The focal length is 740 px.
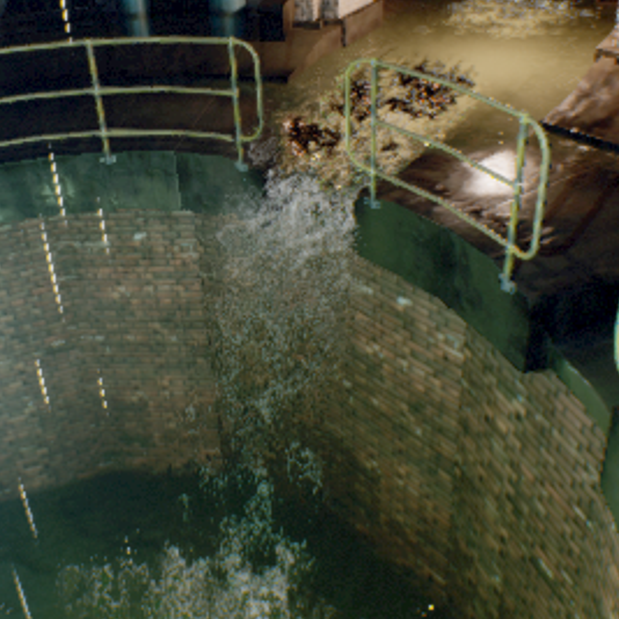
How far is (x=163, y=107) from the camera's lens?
8.23 m

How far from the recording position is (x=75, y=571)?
11.5m

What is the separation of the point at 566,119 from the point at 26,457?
25.2 ft

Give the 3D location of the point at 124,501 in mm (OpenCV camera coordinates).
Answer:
(-2730, 2686, 11017)

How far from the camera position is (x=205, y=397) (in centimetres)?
978

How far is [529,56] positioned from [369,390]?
476cm

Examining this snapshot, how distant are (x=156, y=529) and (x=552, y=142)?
775 cm

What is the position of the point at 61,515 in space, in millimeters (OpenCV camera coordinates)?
(-3563, 2855, 10732)

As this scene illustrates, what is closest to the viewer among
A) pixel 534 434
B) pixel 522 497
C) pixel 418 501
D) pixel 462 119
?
pixel 534 434

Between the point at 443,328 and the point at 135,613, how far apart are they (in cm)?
817

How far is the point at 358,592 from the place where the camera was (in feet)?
34.9

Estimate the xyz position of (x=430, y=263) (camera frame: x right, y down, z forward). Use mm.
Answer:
(935, -427, 6360)

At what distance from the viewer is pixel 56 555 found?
11131 mm

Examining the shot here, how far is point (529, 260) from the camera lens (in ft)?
18.8

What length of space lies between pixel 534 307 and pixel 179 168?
3.67 m

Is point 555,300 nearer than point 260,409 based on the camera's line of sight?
Yes

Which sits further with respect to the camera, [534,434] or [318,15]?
[318,15]

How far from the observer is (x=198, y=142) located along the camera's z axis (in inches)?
293

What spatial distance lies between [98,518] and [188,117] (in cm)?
620

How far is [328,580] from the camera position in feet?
36.2

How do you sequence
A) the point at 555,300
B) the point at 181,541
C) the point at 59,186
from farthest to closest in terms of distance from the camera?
1. the point at 181,541
2. the point at 59,186
3. the point at 555,300

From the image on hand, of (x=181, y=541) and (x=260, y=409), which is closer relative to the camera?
(x=260, y=409)

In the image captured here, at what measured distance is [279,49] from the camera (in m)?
9.13
